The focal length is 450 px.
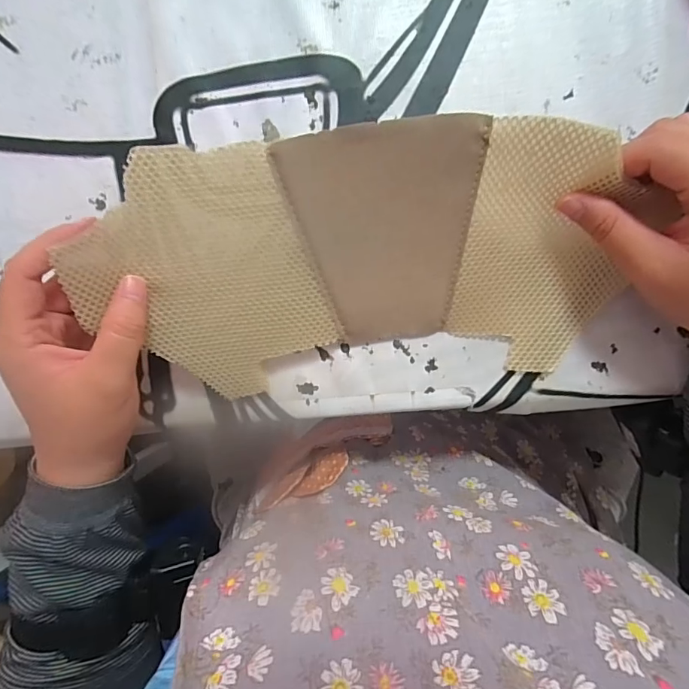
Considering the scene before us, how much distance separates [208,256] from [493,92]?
20.2 centimetres

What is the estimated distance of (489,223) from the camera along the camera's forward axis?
0.26 metres

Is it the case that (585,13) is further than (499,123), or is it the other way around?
(585,13)

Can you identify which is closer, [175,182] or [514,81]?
[175,182]

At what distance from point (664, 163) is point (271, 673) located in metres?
0.29

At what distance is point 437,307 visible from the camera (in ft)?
0.91

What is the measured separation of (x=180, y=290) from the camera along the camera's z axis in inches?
10.03

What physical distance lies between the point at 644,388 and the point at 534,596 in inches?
5.91

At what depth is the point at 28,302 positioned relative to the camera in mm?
223

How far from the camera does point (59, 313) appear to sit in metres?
0.25

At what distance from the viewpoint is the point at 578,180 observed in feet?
0.79

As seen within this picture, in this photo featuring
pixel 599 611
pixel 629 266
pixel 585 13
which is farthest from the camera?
pixel 585 13

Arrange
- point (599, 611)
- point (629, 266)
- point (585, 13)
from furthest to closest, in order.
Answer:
point (585, 13) > point (629, 266) > point (599, 611)

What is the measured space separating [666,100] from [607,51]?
4.7cm

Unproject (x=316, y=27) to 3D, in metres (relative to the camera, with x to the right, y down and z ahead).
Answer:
(-0.018, -0.199, 0.285)

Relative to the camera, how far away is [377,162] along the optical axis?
0.24 m

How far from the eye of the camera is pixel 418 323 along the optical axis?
283 mm

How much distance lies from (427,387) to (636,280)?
12.8 centimetres

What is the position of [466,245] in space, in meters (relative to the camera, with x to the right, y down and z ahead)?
(0.070, -0.057, 0.262)

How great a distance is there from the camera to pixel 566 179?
0.24 meters

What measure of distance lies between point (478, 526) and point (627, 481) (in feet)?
1.07

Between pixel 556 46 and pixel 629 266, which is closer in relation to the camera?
pixel 629 266

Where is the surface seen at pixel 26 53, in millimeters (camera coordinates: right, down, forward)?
(-208, -191, 295)
